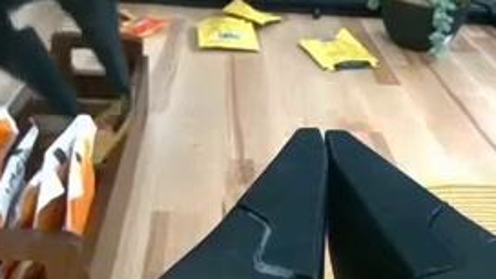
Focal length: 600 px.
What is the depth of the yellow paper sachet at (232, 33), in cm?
65.3
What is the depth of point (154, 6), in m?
0.735
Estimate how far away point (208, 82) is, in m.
0.554
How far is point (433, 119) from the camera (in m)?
0.529
